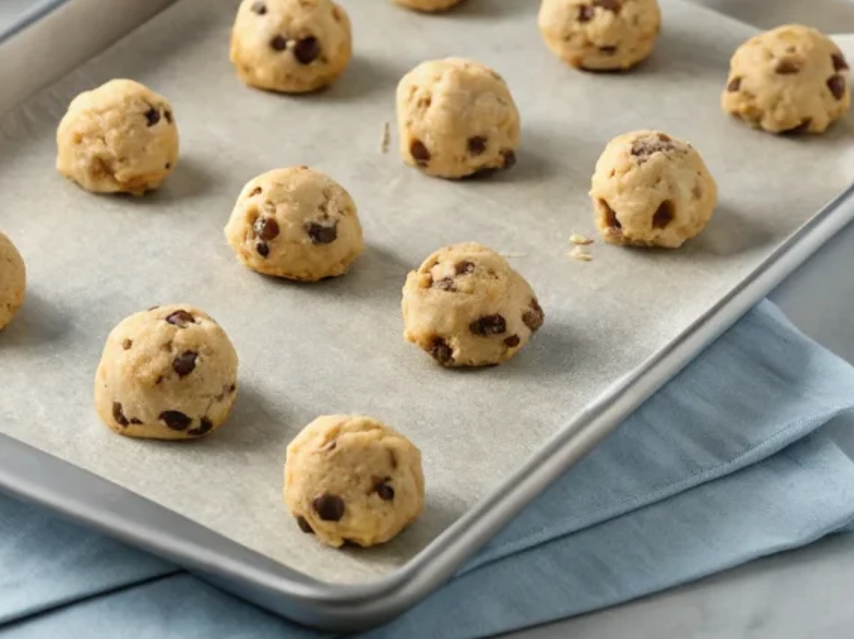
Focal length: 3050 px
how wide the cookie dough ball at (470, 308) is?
about 0.038m

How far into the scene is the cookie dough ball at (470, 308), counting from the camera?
about 0.810m

